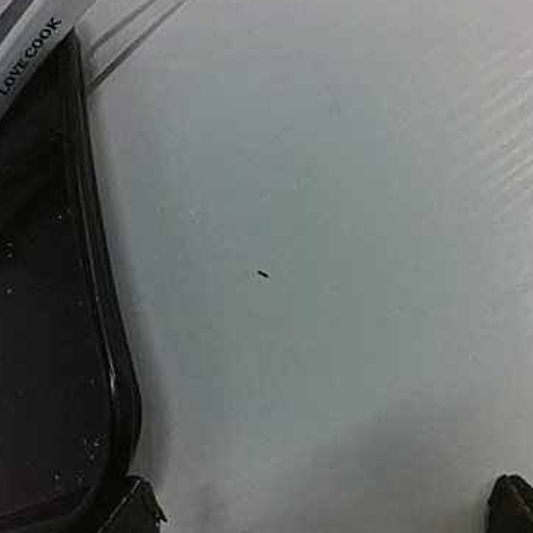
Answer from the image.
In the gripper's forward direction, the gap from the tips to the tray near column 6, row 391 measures 2.5 in.
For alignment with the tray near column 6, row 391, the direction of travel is left.
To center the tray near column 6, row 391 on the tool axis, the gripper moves 5.0 in to the left and 1.3 in down.
